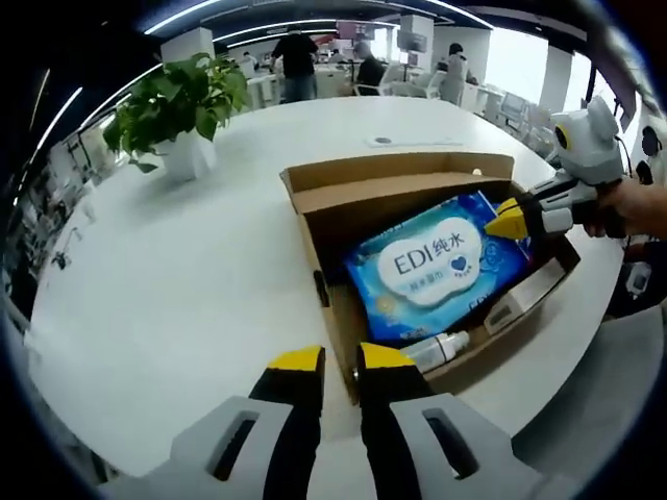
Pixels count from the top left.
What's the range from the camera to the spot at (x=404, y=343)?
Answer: ~175 mm.
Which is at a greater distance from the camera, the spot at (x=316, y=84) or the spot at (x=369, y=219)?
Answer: The spot at (x=316, y=84).
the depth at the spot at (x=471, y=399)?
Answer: ~150 mm.
